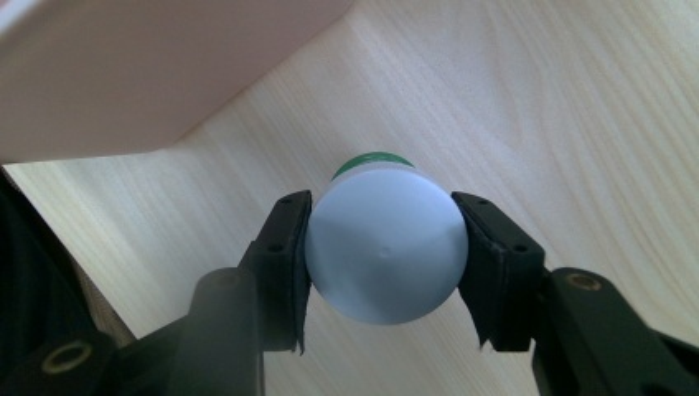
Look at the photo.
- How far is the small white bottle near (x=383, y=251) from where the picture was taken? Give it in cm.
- Approximately 8.0 cm
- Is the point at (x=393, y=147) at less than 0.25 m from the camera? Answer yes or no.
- Yes
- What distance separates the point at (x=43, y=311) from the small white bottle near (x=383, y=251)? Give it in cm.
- Approximately 30.5 cm
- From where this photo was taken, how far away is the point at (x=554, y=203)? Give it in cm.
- Approximately 18.8 cm
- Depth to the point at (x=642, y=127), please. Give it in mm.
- Approximately 180 mm
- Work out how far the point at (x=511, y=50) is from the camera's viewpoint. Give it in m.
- Approximately 0.177 m
